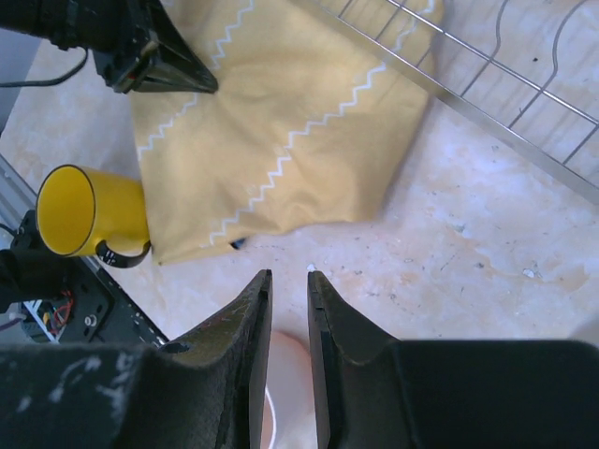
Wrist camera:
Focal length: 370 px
Find the depth of the surface at column 260, row 376. Answer in a sentence.
The camera's distance to the surface at column 260, row 376 comes out to 114mm.

Work out how far the surface at column 420, row 302 is from the camera's viewpoint. Answer in a sentence.
The scene depth at the surface at column 420, row 302 is 293mm.

how far apart the surface at column 420, row 302 and the surface at column 47, row 36
Answer in a sentence.
The surface at column 47, row 36 lies at a distance from the surface at column 420, row 302 of about 350mm.

